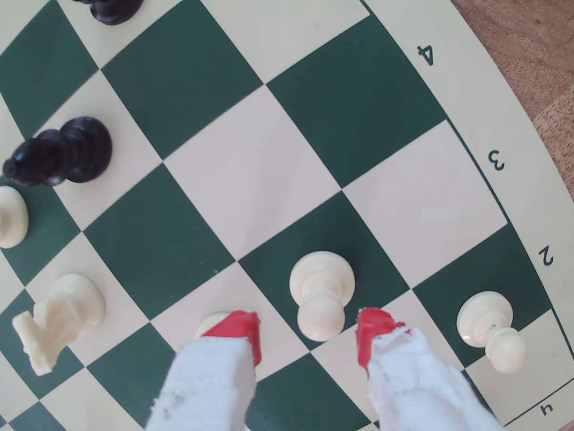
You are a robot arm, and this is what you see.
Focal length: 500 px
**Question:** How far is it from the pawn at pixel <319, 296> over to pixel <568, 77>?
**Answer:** 4.1 in

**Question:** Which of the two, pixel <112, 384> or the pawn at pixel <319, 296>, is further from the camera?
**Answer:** Pixel <112, 384>

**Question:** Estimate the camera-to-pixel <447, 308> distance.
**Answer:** 5.7 in

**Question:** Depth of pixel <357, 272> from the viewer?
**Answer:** 5.6 in

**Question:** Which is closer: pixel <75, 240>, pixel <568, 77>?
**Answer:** Pixel <568, 77>

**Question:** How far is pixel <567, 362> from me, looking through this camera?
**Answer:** 5.8 in

